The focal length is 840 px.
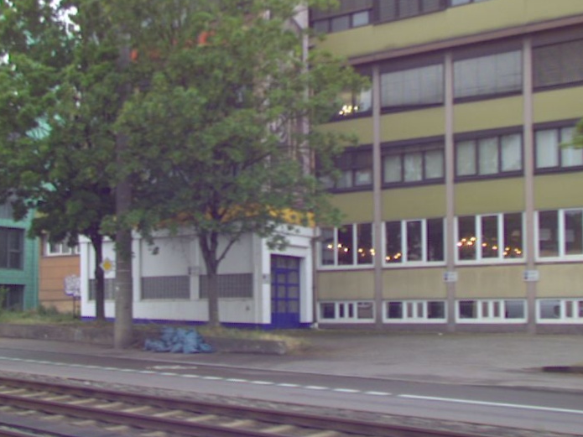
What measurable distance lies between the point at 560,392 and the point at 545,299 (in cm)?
1706

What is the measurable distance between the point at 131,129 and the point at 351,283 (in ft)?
49.3

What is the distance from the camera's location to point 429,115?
116 feet

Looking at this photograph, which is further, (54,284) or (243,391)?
(54,284)

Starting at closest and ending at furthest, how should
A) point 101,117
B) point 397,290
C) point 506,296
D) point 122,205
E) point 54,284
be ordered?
point 122,205, point 101,117, point 506,296, point 397,290, point 54,284

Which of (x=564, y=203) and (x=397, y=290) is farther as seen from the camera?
(x=397, y=290)

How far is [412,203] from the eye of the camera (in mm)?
35438

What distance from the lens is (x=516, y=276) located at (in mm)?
33164

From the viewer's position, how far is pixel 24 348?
94.2 ft

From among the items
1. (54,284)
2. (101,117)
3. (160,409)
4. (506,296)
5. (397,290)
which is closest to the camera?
(160,409)

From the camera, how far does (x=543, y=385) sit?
16344mm

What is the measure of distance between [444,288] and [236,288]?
27.7 feet

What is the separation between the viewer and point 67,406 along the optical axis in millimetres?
10589

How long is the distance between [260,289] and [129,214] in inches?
417

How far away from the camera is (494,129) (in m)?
34.1

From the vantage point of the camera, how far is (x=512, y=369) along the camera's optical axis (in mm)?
19501

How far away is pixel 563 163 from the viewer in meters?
32.9

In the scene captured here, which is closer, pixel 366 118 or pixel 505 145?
pixel 505 145

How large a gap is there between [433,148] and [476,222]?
3496 millimetres

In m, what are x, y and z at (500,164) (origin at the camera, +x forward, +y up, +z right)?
(33.96, 1.99, 8.10)

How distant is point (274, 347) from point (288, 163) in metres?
7.85

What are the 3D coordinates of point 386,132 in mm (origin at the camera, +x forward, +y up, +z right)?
(36316, 3474, 3940)

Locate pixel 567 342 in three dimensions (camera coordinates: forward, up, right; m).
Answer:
(27.77, -3.94, 8.85)
